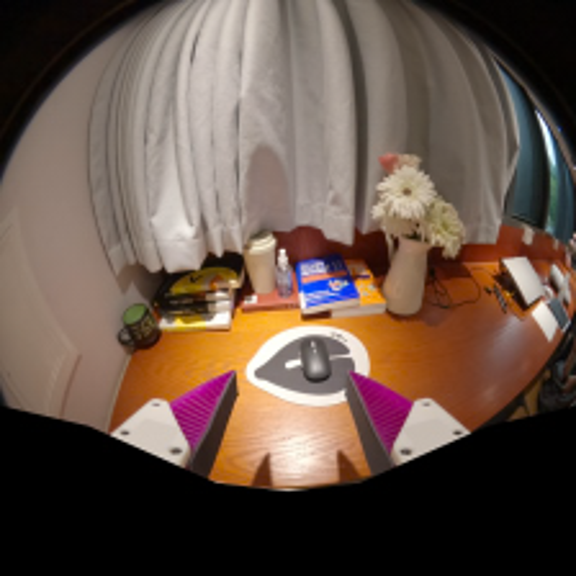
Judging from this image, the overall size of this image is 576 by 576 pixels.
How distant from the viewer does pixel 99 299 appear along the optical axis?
1.287 feet

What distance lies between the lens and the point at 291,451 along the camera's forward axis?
31.5 centimetres

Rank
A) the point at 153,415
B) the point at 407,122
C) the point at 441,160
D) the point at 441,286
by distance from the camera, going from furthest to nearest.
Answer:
the point at 441,286 → the point at 441,160 → the point at 407,122 → the point at 153,415

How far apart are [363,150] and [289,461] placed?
2.181 ft

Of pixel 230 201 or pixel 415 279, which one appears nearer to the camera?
pixel 230 201

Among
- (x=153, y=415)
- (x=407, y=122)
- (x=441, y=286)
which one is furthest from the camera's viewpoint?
(x=441, y=286)

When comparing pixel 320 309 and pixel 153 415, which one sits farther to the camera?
pixel 320 309

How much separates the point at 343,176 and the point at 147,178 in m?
0.40

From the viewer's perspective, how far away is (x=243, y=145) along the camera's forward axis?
359 mm

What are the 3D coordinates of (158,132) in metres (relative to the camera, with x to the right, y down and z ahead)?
(-0.256, -0.304, 0.300)

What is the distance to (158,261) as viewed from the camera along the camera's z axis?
1.410ft

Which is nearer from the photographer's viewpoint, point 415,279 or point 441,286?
point 415,279

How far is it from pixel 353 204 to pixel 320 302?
24.3 centimetres

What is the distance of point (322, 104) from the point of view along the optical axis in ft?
1.17

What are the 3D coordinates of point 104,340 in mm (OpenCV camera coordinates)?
(-451, 131, 394)

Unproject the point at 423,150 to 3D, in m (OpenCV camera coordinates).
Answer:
(0.400, -0.408, 0.482)

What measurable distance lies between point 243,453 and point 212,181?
20.21 inches

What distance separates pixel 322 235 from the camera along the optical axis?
2.162 feet

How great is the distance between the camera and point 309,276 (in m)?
0.63

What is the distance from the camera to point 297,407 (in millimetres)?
386

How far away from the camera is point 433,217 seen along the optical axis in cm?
36.0

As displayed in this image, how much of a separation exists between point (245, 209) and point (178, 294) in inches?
12.00

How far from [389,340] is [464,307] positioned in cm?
31.6
